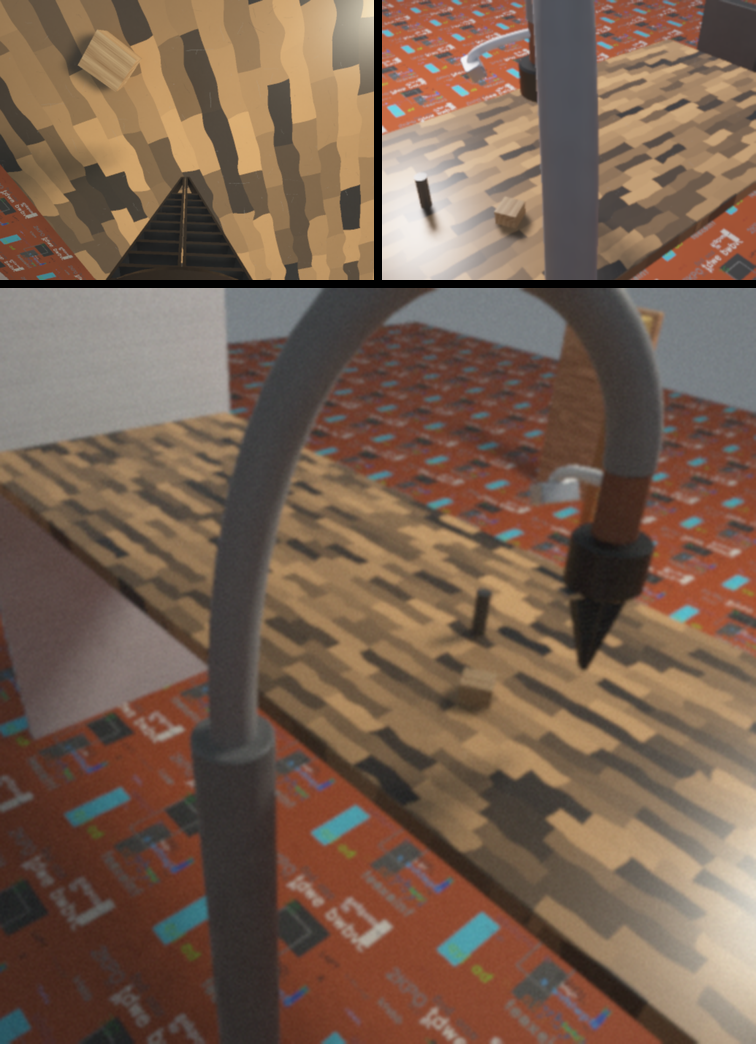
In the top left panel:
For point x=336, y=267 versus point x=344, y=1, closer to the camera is point x=344, y=1.
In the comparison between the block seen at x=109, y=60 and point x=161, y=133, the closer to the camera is the block seen at x=109, y=60.
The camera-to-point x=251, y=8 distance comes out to 19.9cm.
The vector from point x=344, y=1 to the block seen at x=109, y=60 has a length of 22.3cm.
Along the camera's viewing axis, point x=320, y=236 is 32.3cm out.
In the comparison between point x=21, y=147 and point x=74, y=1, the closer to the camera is point x=74, y=1.
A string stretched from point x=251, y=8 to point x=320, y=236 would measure 33.0cm.
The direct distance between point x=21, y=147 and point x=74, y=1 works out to 18.2cm.
